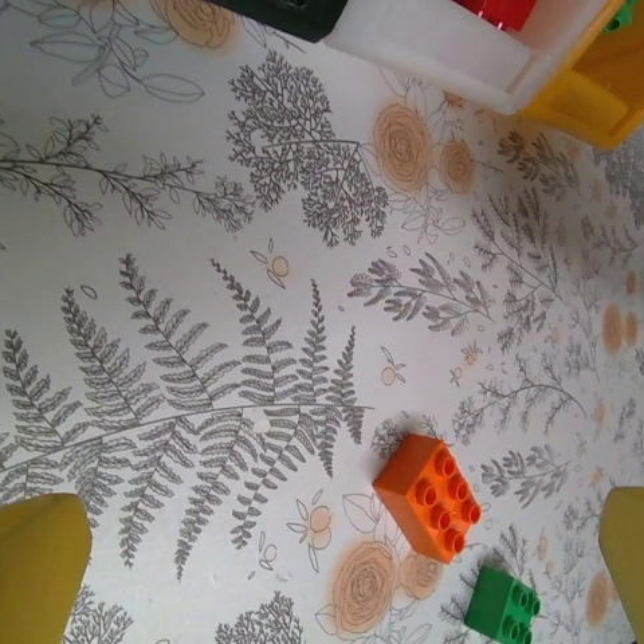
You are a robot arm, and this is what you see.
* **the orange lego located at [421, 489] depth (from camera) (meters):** 0.22
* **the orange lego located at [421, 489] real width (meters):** 0.03
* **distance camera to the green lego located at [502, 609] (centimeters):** 26
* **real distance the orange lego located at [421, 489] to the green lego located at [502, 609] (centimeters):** 10
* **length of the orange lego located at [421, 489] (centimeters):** 5
